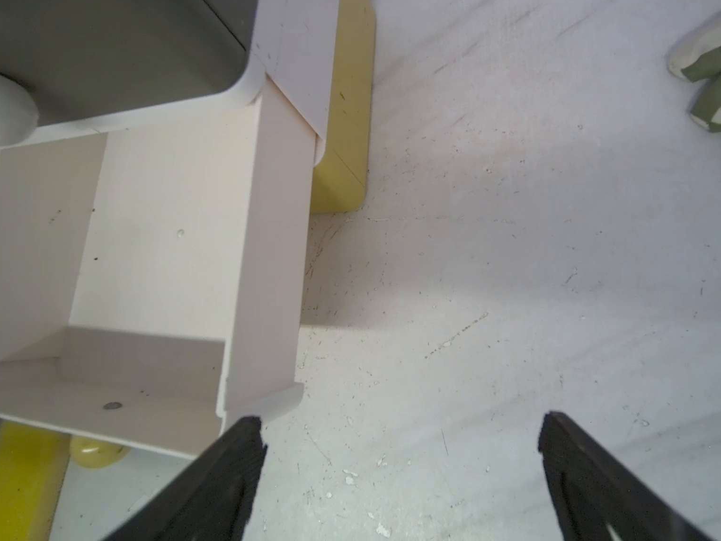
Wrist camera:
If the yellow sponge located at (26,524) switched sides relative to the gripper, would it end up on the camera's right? yes
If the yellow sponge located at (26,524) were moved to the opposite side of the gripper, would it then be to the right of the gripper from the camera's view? yes
